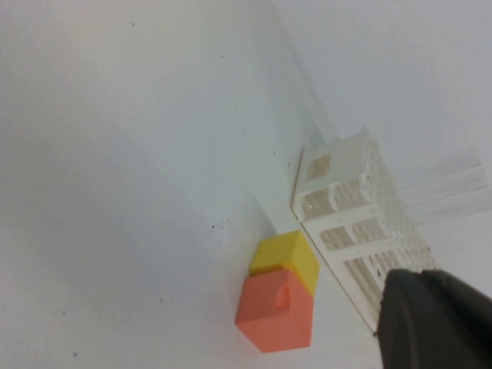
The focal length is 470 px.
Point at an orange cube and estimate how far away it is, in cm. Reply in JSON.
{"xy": [274, 318], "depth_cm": 27.3}
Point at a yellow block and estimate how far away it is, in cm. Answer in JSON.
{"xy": [284, 251], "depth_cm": 31.7}
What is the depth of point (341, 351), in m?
0.378
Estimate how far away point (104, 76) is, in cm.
27.0
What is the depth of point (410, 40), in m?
0.574
